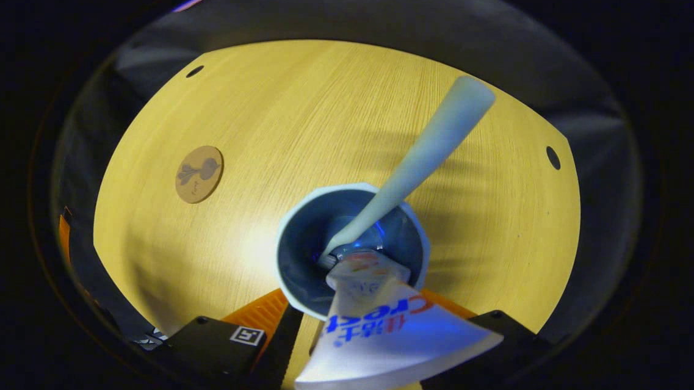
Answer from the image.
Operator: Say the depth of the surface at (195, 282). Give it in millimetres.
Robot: Approximately 161 mm.
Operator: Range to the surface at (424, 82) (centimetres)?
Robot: Approximately 24.9 cm.
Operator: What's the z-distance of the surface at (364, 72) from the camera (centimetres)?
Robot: Approximately 25.0 cm.
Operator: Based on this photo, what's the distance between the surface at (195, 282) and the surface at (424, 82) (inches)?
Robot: Approximately 18.1 in.
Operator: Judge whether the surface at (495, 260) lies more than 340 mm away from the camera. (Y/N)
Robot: N.
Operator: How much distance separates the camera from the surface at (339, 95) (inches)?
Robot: Approximately 9.2 in.
